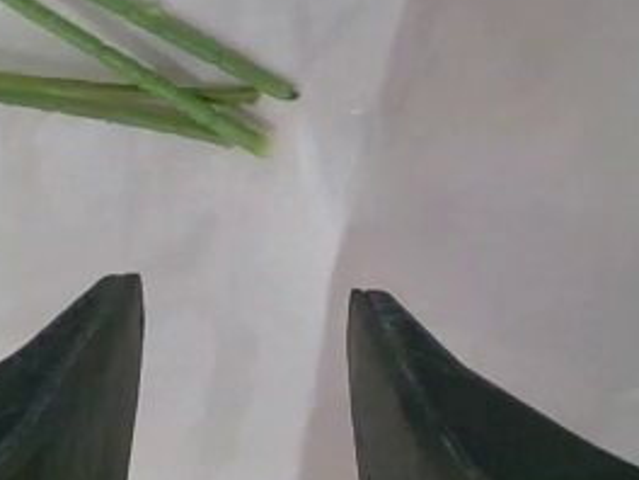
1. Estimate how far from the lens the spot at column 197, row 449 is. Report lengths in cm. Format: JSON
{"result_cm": 31.5}
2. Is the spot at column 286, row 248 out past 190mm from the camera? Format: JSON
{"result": true}
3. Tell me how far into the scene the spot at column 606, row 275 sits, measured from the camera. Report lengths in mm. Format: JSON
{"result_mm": 270}
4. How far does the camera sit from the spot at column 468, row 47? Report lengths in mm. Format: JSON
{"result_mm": 250}
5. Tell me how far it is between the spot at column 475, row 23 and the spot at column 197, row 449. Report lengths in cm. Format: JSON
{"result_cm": 16.4}
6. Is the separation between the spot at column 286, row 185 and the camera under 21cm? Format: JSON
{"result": false}
